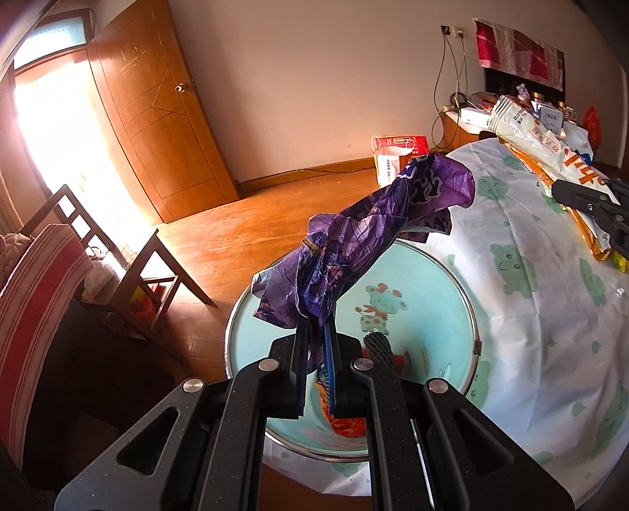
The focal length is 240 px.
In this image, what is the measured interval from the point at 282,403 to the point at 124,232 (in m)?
3.030

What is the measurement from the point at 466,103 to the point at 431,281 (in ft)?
5.288

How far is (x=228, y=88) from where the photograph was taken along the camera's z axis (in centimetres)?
123.7

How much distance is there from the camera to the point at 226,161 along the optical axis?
1617mm

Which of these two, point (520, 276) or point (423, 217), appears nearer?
point (423, 217)

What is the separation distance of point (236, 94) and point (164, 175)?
815mm

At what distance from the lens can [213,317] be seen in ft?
3.366

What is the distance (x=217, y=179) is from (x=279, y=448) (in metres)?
1.706

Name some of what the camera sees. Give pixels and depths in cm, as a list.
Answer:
- wooden floor [244,220]: 152.3 cm
- wooden chair [130,267]: 66.8 cm

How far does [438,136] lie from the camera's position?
1.425 m

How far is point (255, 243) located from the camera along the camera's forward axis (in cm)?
132.0

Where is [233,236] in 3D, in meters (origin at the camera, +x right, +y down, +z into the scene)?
(-0.496, -0.136, 1.425)

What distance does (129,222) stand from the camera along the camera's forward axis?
2.303 m

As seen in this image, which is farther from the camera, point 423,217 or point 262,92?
point 262,92

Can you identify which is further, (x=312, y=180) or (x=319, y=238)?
(x=312, y=180)

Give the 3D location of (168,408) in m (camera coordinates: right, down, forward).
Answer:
(-0.043, 0.044, 0.052)

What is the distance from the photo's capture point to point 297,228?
52.39 inches

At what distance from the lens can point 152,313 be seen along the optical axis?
1046mm
